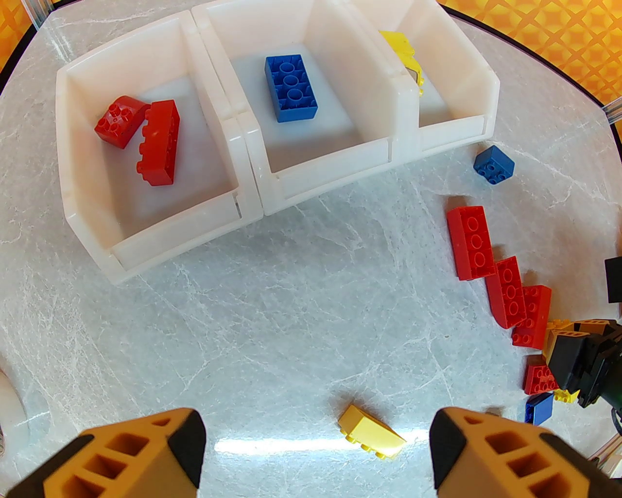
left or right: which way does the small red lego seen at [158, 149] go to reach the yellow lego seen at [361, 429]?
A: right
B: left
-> A
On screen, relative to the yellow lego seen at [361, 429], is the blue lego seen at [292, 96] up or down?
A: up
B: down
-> A
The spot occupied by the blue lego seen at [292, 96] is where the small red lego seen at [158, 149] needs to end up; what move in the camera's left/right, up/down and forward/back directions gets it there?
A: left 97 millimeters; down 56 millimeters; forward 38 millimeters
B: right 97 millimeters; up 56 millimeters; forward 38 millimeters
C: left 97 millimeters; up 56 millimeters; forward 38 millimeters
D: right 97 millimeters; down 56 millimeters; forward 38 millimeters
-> B
